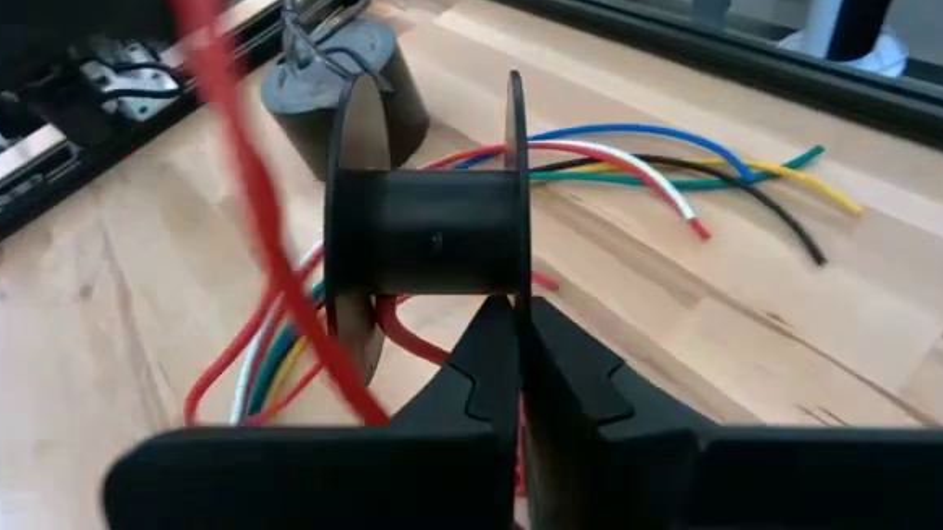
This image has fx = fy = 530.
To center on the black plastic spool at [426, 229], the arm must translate left.
